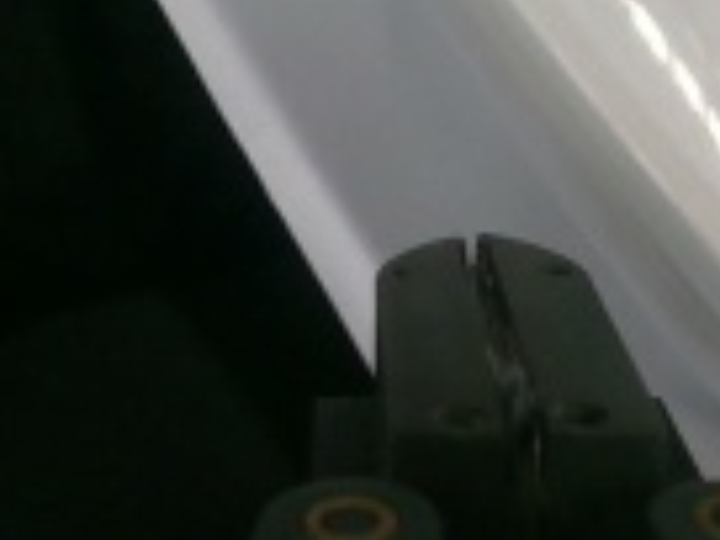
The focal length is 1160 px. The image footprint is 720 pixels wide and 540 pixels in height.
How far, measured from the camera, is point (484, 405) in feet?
0.268

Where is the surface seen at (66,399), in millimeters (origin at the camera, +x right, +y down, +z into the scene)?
(-70, 31, 277)

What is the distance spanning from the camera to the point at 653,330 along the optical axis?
0.503 ft

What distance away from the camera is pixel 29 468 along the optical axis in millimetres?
274

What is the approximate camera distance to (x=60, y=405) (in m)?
0.277

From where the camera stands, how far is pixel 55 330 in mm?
281

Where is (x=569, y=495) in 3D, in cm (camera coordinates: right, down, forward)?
(1.4, 1.5, 7.7)

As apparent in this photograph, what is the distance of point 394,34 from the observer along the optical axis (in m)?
0.170

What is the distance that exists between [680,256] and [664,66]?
3.3 cm

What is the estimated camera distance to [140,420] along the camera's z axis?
273 millimetres

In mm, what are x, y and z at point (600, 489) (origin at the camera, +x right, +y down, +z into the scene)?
(16, 15, 77)

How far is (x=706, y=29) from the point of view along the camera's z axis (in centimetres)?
16.2

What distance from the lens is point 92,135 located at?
0.936 feet
